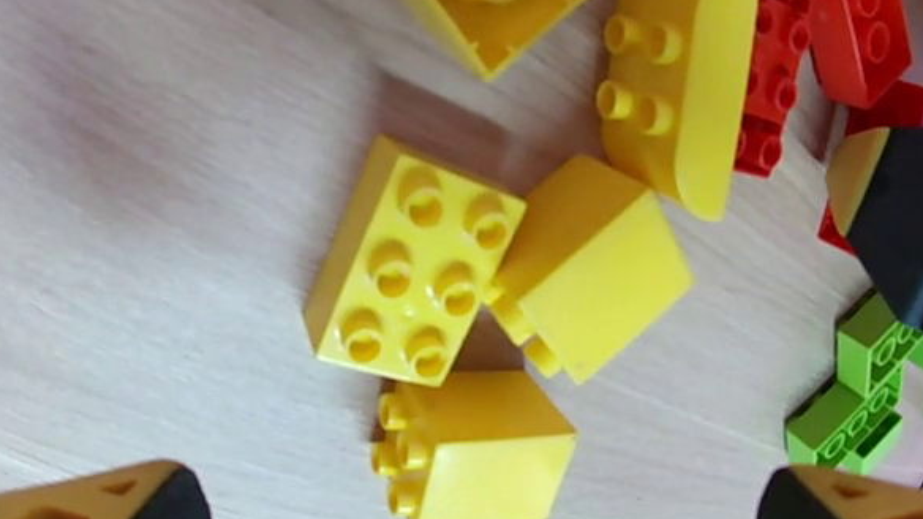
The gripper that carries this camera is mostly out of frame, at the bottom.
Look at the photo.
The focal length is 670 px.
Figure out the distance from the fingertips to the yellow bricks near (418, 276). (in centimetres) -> My estimate: 5.7 cm.
